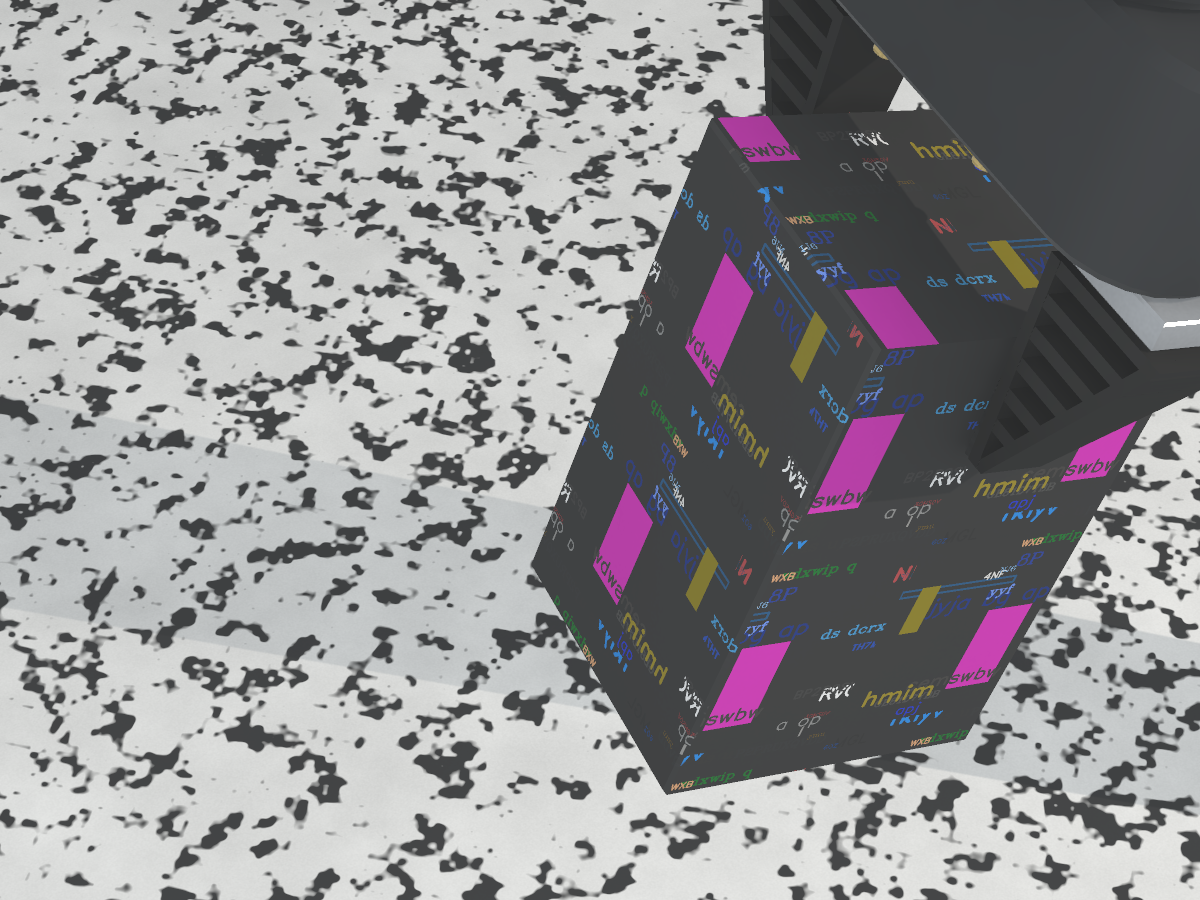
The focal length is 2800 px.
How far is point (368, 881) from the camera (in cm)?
89.8
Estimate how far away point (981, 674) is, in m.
0.57
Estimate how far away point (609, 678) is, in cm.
56.2
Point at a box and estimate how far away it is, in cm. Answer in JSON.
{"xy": [815, 458], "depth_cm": 49.4}
